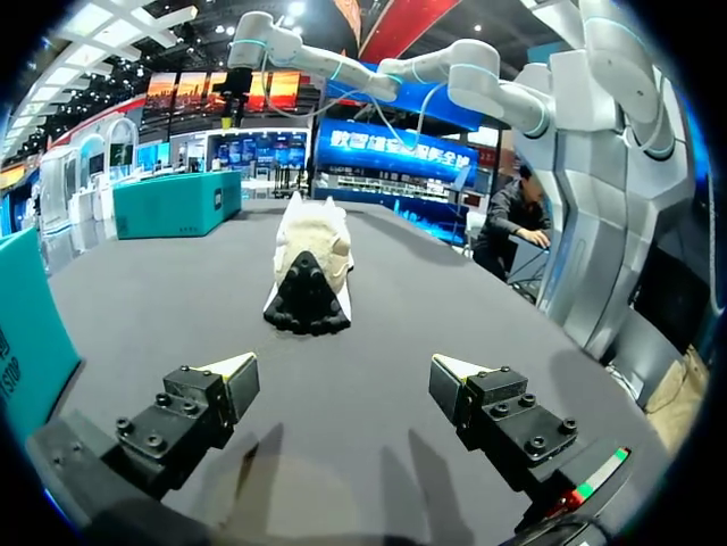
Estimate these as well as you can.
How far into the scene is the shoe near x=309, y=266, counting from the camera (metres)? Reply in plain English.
Its depth is about 0.2 m.
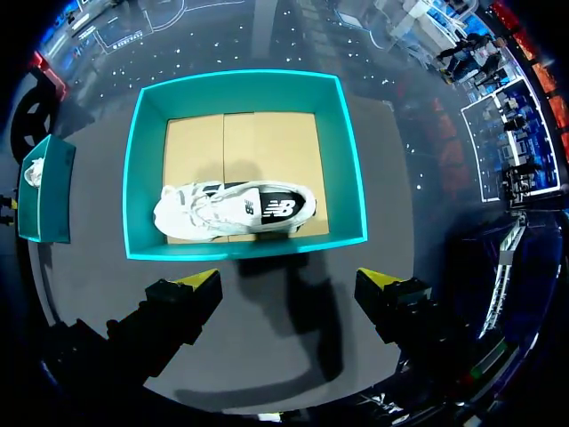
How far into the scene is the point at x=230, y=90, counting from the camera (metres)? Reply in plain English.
Its depth is about 0.3 m.
